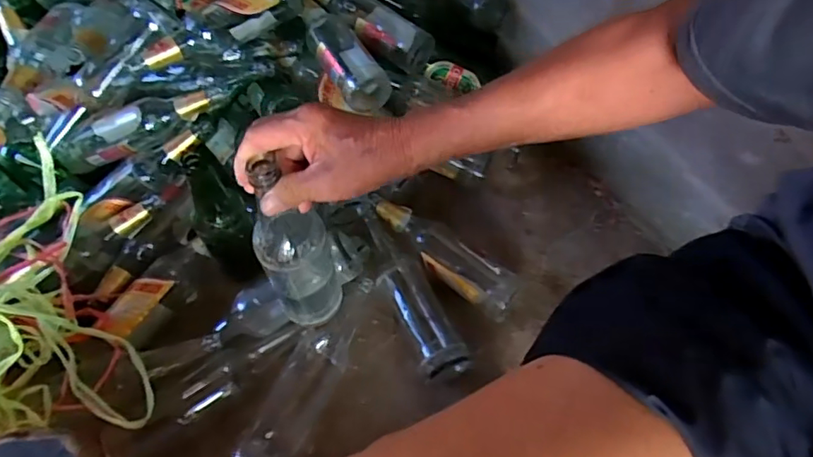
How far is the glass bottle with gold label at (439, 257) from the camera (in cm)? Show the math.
Endpoints: (375, 206), (511, 300)
Actual size ≈ 24.2 cm
Size in pixels = √((511 − 375)² + (300 − 206)²) = 165 px
Focal length ≈ 530 px
Distance = focal length × actual size / size in pixels = 530 × 24.2 / 165 = 77.7 cm
